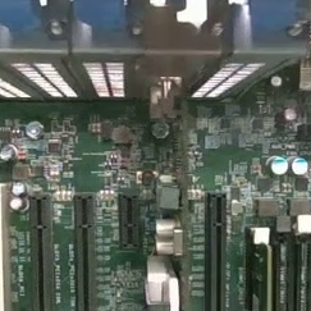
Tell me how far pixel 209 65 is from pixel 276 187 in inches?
4.32

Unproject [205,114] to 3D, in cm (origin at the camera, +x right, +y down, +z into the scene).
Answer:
(2.4, -1.9, 24.1)

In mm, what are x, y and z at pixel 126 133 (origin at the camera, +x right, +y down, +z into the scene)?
(-14, -10, 237)

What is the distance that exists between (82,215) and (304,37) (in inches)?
5.20

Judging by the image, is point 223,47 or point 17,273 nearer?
point 223,47

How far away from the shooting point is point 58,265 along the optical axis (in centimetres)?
23.6

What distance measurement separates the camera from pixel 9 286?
0.23 metres

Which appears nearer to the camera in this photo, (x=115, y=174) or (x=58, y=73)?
(x=58, y=73)

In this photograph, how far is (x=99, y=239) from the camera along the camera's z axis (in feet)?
0.78

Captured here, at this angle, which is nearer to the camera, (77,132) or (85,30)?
(85,30)

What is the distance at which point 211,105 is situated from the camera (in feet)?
0.79

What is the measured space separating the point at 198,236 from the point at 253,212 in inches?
1.14

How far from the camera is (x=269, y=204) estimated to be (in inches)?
9.30

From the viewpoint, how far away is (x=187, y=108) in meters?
0.24

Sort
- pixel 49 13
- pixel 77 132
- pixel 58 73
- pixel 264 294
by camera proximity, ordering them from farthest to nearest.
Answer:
pixel 77 132, pixel 264 294, pixel 58 73, pixel 49 13

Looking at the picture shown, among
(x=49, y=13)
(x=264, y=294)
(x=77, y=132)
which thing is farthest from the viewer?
(x=77, y=132)

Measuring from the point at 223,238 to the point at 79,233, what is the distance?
0.07 metres

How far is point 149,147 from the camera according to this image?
0.24 metres

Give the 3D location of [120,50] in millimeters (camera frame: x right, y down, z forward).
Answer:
(-9, -27, 131)

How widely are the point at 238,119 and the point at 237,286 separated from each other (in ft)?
0.26

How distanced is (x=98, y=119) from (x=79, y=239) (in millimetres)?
57

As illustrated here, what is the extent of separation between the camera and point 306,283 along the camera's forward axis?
24.0 centimetres

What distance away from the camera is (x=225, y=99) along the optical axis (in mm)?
238
